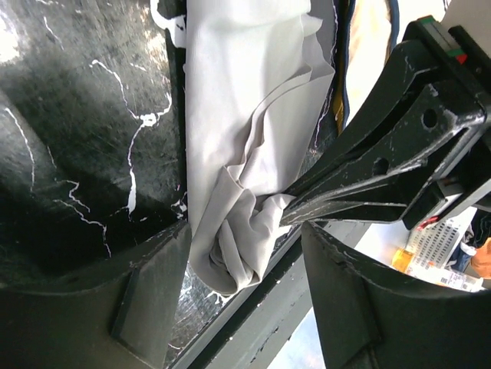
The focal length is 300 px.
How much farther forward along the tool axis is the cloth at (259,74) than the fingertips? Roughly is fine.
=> About 6 centimetres
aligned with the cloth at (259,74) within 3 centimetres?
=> No
